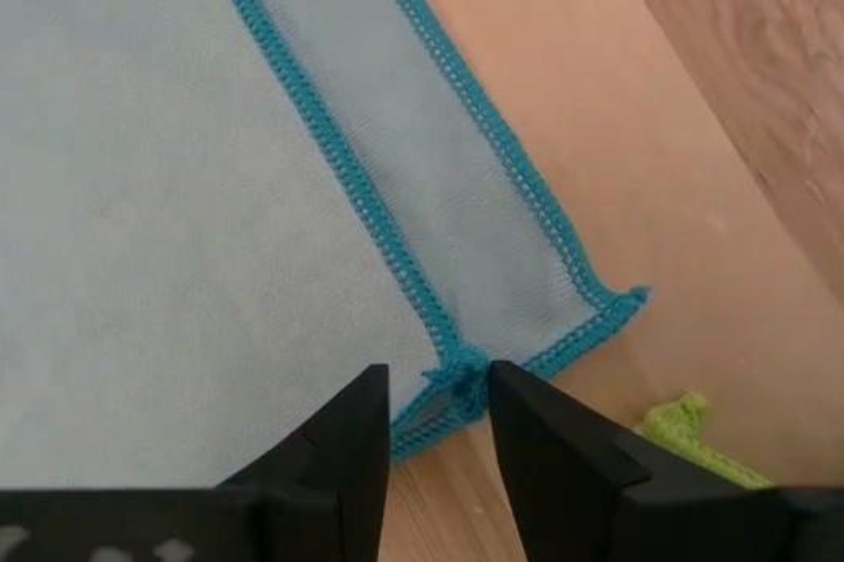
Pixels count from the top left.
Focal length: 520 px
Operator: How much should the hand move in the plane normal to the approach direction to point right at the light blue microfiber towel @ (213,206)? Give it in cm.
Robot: 5.6 cm to the left, 3.0 cm up
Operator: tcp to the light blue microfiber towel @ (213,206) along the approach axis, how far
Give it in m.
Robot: 0.041 m
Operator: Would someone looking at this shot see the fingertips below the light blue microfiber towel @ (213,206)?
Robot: yes
